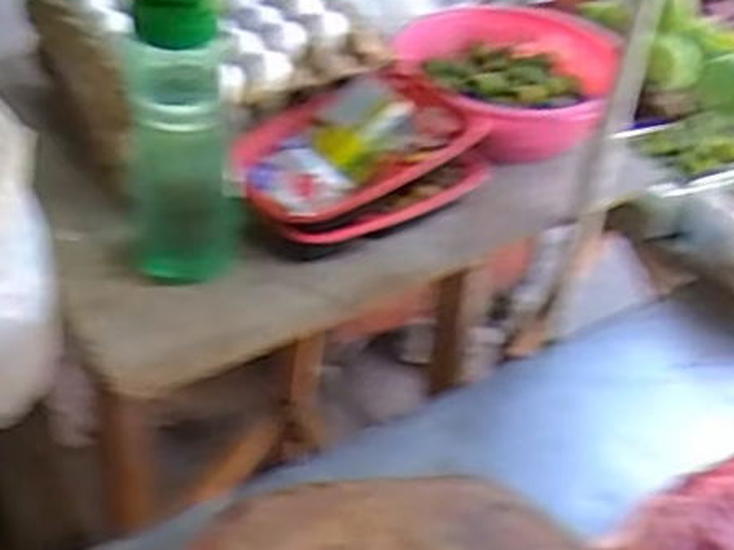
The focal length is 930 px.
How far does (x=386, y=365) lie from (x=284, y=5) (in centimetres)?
104.1

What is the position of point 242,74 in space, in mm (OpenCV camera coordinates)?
(-113, -181, 836)

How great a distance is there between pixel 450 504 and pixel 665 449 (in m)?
0.298

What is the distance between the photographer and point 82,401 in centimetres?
172.6

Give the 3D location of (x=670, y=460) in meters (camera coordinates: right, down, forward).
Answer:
(0.287, 0.175, 0.893)

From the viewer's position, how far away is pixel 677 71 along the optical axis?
121.5 centimetres

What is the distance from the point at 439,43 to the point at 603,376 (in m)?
0.436

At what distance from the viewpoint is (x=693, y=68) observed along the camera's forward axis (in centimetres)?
123.8

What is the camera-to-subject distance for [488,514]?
696mm

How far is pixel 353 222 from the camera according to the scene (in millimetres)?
794

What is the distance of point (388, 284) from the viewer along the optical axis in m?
0.829

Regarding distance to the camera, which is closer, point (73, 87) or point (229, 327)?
point (229, 327)

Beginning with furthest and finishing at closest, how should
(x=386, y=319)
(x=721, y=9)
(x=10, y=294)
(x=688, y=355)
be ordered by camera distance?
(x=386, y=319) → (x=721, y=9) → (x=688, y=355) → (x=10, y=294)

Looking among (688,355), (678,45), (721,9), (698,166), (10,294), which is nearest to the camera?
(10,294)

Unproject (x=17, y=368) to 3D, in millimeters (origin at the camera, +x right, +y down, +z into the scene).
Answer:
(-297, 79, 780)

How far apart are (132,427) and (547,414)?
58.0 cm

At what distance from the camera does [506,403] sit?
881 millimetres

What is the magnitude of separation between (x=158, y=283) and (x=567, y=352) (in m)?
0.415

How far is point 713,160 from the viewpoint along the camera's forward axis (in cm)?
109.8

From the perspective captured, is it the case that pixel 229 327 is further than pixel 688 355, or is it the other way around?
pixel 688 355

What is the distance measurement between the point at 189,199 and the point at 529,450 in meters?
0.387

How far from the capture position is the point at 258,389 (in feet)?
5.574

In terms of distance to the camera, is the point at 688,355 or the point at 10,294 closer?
the point at 10,294
